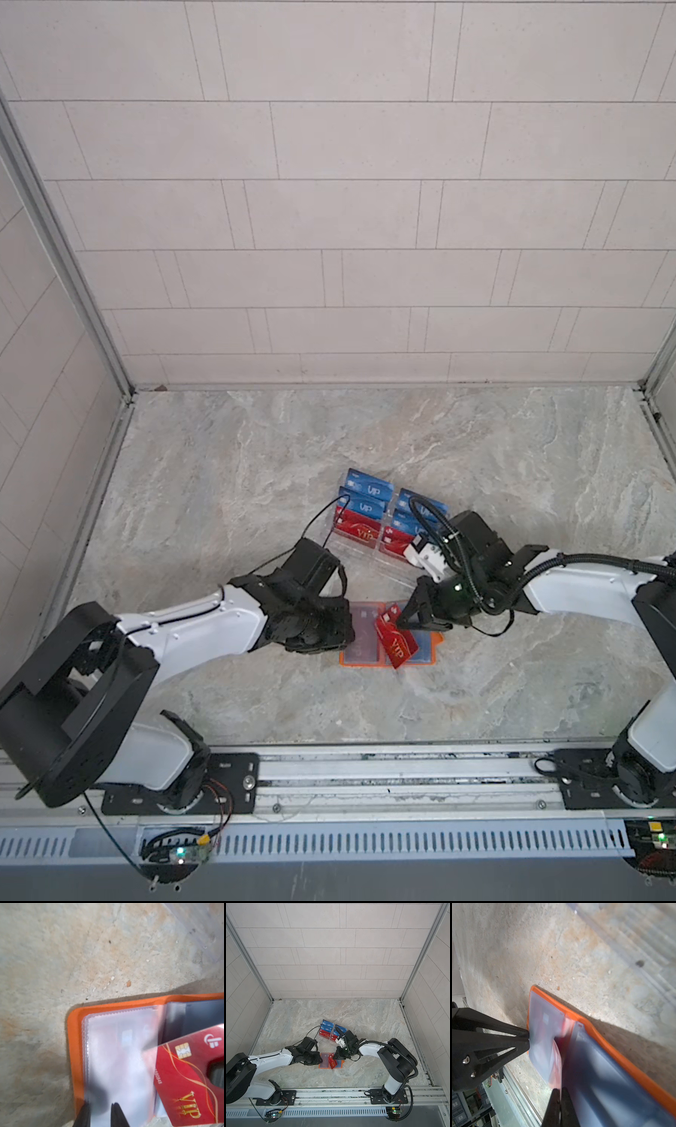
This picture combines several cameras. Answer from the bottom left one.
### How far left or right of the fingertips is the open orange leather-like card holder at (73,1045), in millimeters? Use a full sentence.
To line the gripper up with the open orange leather-like card holder at (73,1045), it needs to move 14 mm to the left.

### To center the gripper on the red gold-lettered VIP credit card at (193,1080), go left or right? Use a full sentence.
With respect to the fingers, the red gold-lettered VIP credit card at (193,1080) is located on the right.

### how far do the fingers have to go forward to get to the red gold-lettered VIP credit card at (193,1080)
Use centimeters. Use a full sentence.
In the pointing direction, the distance still to close between the jaws and the red gold-lettered VIP credit card at (193,1080) is 2.5 cm.

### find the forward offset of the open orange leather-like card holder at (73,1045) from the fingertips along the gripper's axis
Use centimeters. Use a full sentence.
The forward distance from the fingertips along the gripper's axis to the open orange leather-like card holder at (73,1045) is 0.9 cm.

